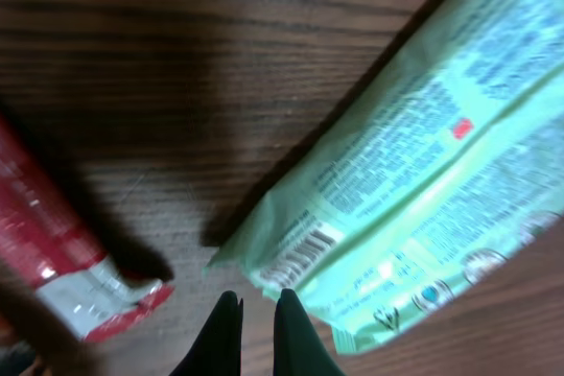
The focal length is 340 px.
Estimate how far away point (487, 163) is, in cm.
9.5
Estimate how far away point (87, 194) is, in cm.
10.1
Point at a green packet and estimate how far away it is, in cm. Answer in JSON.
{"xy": [442, 173], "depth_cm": 9.5}
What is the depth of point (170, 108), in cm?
9.4
